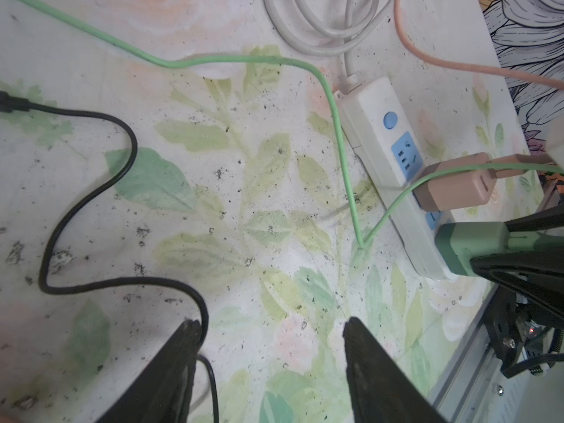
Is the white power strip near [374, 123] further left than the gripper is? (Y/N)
N
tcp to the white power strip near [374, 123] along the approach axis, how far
Close to 5.8 in.
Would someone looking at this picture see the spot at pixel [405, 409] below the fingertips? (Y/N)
Y.
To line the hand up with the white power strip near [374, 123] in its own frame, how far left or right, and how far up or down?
Shift 3.5 in right and 1.6 in up.
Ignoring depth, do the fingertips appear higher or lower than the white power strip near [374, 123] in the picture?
The fingertips are lower in the picture.
